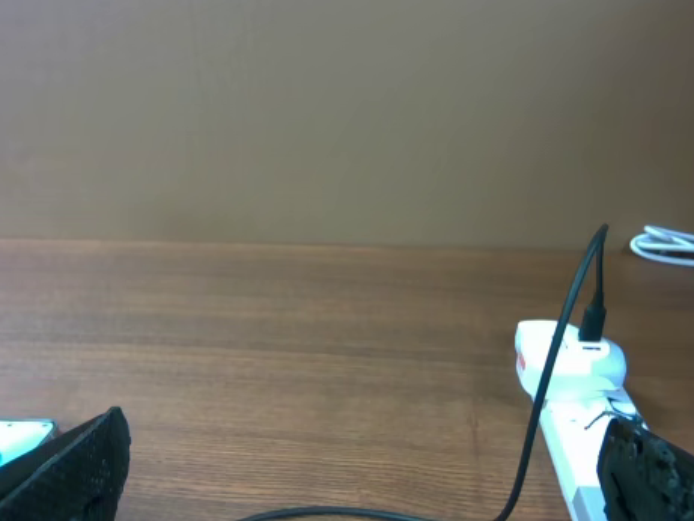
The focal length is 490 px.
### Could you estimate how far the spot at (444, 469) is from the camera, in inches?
Depth: 12.5 inches.

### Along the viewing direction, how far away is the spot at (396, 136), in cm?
Maybe 58.5 centimetres.

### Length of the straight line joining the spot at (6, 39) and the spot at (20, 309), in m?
~0.315 metres

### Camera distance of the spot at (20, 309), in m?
It's 0.509 metres away.

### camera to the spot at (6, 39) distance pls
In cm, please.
It's about 57.2 centimetres away.

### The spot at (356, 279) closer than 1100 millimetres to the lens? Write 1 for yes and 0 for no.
1

